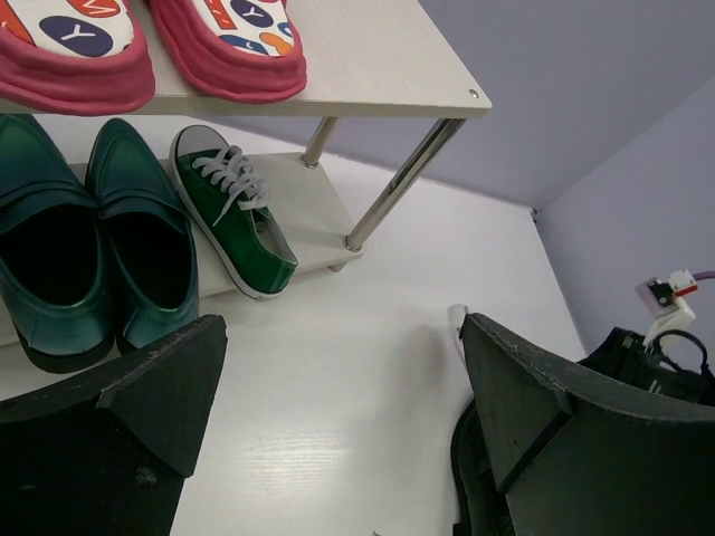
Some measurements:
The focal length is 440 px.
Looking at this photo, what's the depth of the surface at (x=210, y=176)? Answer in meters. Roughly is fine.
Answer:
Maybe 0.53 meters.
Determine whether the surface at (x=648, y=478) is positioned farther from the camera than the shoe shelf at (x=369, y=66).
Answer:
no
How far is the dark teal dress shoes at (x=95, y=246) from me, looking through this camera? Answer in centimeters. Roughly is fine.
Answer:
About 38 centimeters from the camera.
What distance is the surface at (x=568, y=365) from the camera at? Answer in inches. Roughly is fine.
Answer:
Maybe 4 inches.
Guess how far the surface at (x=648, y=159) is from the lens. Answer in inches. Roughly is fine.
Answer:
The camera is 34 inches from the surface at (x=648, y=159).
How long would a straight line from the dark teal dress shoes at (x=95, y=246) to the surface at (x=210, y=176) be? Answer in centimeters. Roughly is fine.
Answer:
Roughly 18 centimeters.
